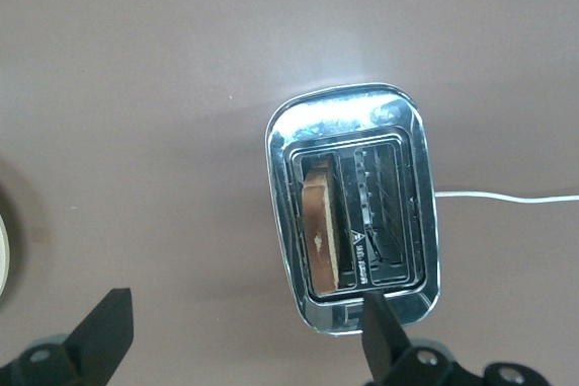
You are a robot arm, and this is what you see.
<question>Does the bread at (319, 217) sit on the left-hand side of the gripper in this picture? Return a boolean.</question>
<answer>false</answer>
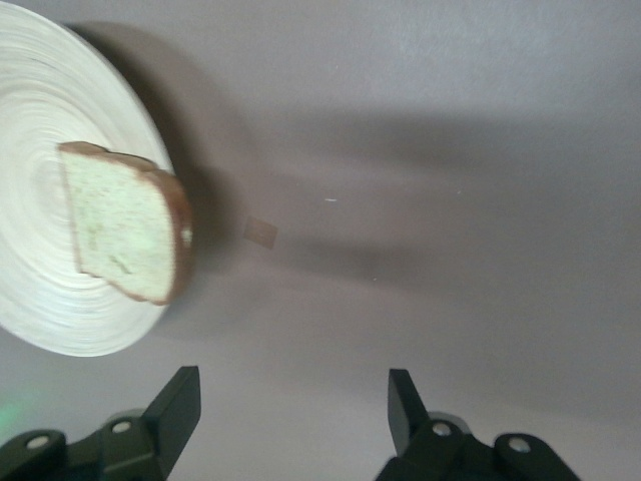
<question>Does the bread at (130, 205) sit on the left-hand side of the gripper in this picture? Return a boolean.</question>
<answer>true</answer>
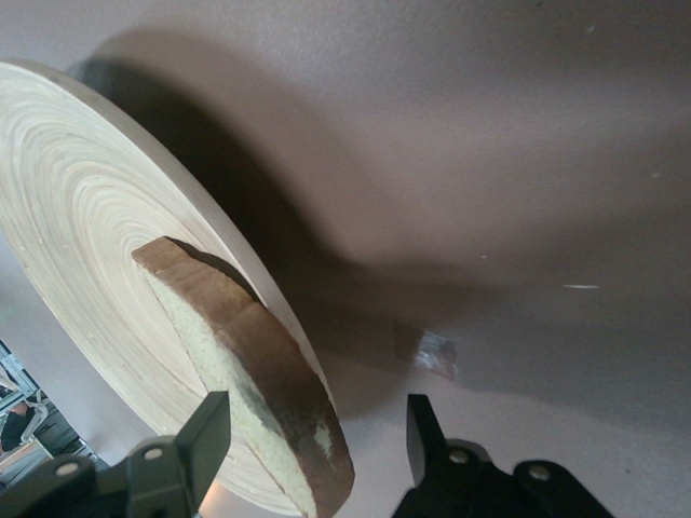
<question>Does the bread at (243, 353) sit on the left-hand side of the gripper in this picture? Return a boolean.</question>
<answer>true</answer>
